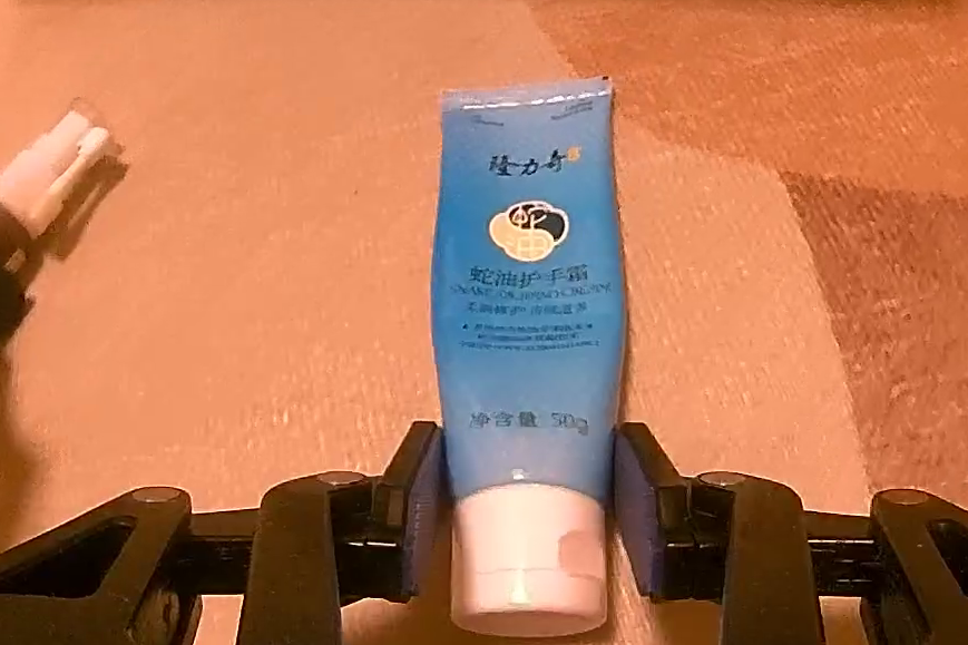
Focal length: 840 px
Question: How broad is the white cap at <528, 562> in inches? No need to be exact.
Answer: about 1 inch

